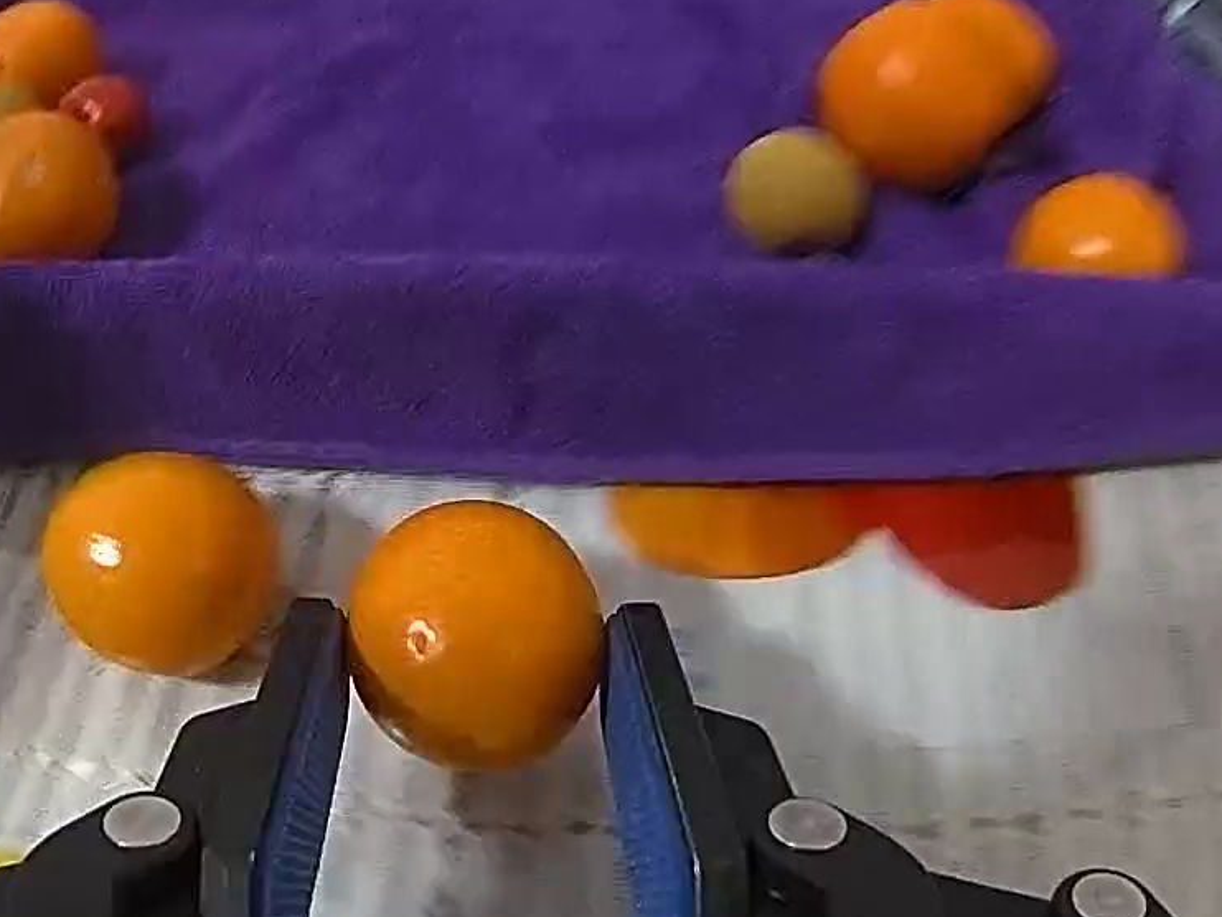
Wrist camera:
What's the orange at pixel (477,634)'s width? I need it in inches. ~1 inch
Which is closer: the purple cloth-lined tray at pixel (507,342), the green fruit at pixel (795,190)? the purple cloth-lined tray
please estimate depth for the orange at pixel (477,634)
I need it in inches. ~4 inches
